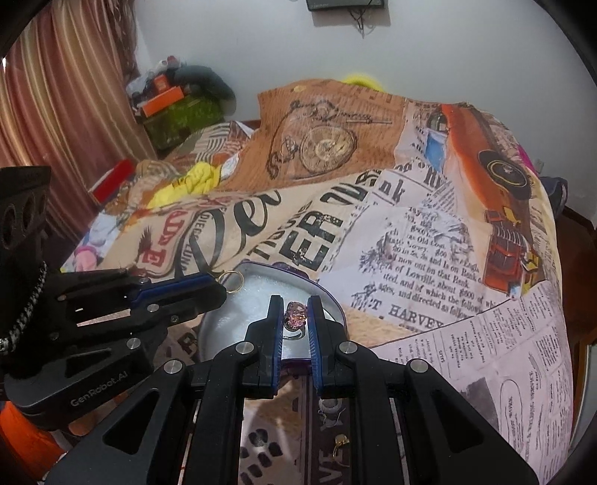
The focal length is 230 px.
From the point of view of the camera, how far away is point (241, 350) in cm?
7.6

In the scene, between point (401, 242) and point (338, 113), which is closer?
point (401, 242)

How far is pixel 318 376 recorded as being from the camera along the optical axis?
69 millimetres

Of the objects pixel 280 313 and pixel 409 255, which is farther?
pixel 409 255

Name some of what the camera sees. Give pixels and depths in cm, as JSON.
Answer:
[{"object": "faceted pink stone", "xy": [297, 315], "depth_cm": 12.3}]

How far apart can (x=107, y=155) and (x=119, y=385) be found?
6.321ft

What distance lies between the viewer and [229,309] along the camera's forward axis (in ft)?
0.549

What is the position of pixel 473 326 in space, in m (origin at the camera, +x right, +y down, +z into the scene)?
(0.152, 0.066, 0.138)

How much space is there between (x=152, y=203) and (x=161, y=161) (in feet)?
1.509

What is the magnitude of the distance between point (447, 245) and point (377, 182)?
128mm

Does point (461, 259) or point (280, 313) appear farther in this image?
point (461, 259)

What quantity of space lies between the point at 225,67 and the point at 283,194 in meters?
1.535

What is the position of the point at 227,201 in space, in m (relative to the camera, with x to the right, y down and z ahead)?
(-0.114, -0.081, 0.398)

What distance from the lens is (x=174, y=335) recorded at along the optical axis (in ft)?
0.604

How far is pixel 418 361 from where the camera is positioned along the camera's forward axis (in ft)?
0.216

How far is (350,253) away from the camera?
8.51 inches

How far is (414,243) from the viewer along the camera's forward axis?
0.205 metres

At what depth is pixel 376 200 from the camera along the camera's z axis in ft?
0.840
